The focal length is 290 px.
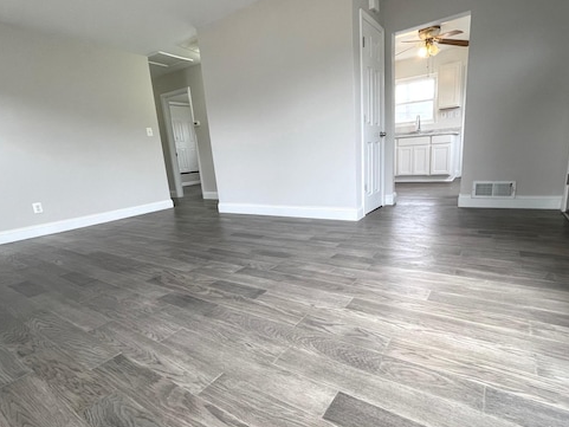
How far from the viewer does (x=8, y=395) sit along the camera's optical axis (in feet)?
3.41

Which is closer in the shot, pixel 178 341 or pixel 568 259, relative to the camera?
pixel 178 341

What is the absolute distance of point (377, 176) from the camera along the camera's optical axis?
364cm

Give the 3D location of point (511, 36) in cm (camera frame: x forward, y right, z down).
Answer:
(298, 227, -176)

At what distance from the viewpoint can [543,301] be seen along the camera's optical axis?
4.53 ft

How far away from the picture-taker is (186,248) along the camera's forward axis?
8.70 feet

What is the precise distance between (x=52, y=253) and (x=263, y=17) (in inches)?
130

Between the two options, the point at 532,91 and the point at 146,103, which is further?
the point at 146,103

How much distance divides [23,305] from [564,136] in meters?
4.70

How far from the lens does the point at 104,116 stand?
4.17m

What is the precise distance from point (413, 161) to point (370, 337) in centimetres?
544

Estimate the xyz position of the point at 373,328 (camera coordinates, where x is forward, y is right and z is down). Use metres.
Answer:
(1.27, 0.40, 0.51)

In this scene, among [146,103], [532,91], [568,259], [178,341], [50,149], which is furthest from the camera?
[146,103]

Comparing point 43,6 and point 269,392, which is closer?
point 269,392

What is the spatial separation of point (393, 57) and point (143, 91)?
363 centimetres

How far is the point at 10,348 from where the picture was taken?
134 cm

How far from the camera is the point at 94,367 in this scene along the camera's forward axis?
45.8 inches

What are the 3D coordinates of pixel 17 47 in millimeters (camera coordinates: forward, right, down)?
(3446, -3032, -1866)

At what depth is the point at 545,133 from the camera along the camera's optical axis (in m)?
2.97

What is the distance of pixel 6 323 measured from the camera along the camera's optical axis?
1.57 metres

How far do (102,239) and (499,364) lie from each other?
11.6 ft

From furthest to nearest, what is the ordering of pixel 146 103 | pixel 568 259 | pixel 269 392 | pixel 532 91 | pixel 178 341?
pixel 146 103 → pixel 532 91 → pixel 568 259 → pixel 178 341 → pixel 269 392

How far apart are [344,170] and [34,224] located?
3737 millimetres
